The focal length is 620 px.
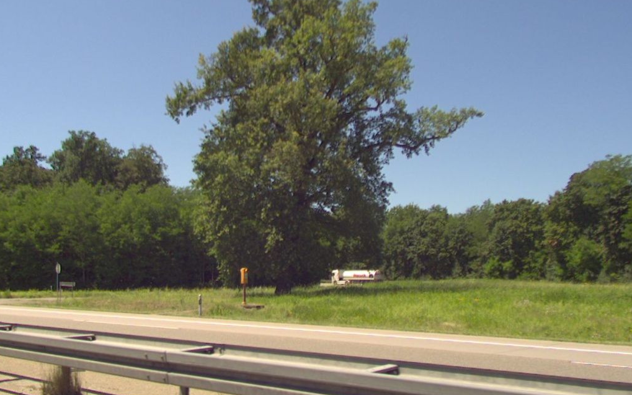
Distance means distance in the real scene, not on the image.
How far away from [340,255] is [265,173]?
13.5m

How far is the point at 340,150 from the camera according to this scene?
133ft

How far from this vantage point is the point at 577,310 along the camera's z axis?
28.4m

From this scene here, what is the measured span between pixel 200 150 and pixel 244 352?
36145 millimetres

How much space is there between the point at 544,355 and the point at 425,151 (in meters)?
31.5

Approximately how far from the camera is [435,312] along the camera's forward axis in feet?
97.9

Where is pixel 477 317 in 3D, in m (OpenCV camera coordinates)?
(6.95, 5.09, 27.80)

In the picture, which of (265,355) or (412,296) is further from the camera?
(412,296)

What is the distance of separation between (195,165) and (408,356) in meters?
33.8

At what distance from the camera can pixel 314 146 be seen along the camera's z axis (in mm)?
37939

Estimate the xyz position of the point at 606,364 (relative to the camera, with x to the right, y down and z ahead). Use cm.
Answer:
(583, 331, 1319)

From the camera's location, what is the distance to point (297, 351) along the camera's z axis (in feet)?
44.4

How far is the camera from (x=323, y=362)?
38.1 feet

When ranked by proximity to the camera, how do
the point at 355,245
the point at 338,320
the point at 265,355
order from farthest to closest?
1. the point at 355,245
2. the point at 338,320
3. the point at 265,355

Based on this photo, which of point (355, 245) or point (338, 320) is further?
point (355, 245)

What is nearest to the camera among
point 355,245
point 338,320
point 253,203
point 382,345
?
point 382,345

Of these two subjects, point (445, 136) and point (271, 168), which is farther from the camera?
point (445, 136)

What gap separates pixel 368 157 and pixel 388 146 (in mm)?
3332

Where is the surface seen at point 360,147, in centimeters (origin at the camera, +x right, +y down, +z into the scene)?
(293, -330, 4433)

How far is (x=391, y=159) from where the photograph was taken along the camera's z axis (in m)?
46.5

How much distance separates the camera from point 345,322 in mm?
28067

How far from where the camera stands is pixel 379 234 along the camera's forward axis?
4701cm

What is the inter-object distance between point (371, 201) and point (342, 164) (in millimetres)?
5288
